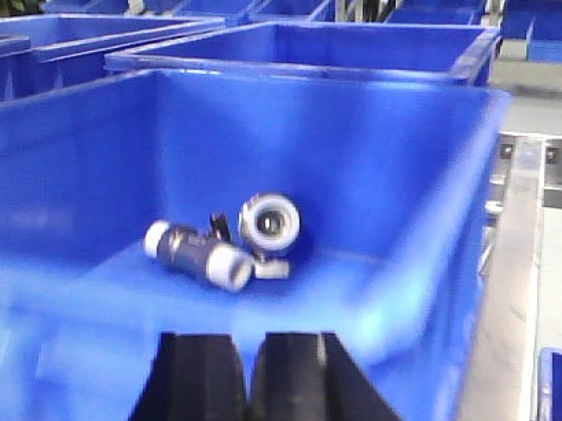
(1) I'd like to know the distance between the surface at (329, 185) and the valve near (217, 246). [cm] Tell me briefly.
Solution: 11.5 centimeters or so.
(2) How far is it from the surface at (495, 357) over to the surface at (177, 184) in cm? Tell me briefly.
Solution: 33.4 centimeters or so.
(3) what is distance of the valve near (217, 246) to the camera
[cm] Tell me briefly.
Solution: Looks like 54.4 centimeters.
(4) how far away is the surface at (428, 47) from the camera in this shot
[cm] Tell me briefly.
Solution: Its depth is about 99.3 centimeters.
